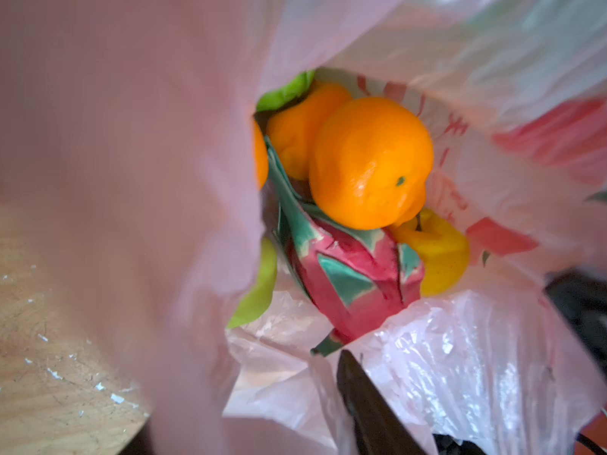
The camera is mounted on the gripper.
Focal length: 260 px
### how should the end effector move to reach the orange @ (370, 166), relative to itself
(in centimeters)
right by 5.3 cm, up by 5.1 cm and forward by 6.8 cm

### Estimate the left/right move needed to align the gripper with the pink-and-green dragon fruit. (in centimeters)
right by 5.8 cm

### How far is it, along the gripper's heading, from the fingertips to the pink-and-green dragon fruit? (in centimeters)
7.1 cm

